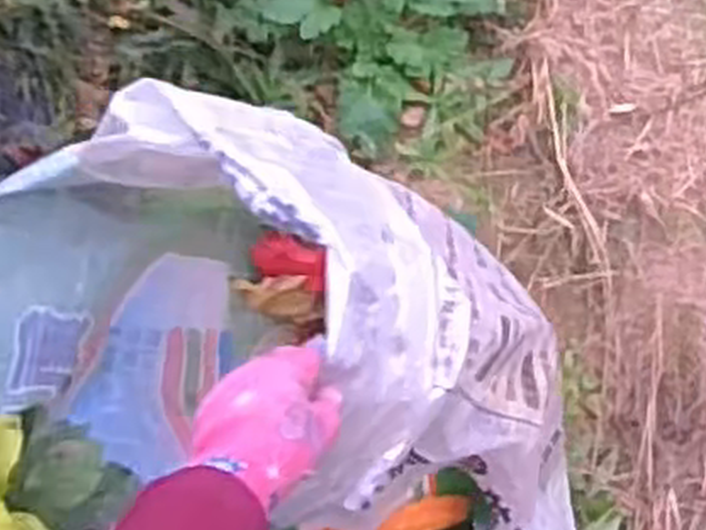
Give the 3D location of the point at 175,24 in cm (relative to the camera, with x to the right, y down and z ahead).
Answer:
(-24.0, -32.8, 153.7)

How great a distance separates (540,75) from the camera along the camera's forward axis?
1.448m

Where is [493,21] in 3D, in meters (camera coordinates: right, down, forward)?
(0.194, -0.337, 1.508)

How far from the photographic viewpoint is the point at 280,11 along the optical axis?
4.798 feet

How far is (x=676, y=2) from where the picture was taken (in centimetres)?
153.0

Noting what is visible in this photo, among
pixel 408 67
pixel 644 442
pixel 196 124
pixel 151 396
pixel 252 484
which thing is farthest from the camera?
pixel 408 67

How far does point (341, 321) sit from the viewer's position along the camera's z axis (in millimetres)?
664

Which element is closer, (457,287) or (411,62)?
(457,287)

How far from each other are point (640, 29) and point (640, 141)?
18.3cm

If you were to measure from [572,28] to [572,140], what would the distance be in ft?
0.605

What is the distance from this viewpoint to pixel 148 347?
99.8 cm

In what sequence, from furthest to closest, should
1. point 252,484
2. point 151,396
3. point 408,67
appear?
1. point 408,67
2. point 151,396
3. point 252,484

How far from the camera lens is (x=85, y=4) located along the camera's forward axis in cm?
150.2

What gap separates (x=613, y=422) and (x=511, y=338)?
0.507m

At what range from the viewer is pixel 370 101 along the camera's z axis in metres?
1.465

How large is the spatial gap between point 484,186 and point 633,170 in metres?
0.199

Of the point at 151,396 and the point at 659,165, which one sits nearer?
the point at 151,396

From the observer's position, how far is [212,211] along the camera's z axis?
1046 mm

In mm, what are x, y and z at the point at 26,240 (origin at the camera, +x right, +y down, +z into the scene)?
(-241, -19, 853)

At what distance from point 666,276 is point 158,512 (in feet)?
3.214

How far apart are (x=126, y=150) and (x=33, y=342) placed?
0.563 ft

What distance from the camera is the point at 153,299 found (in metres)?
0.997

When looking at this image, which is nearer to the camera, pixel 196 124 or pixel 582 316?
pixel 196 124
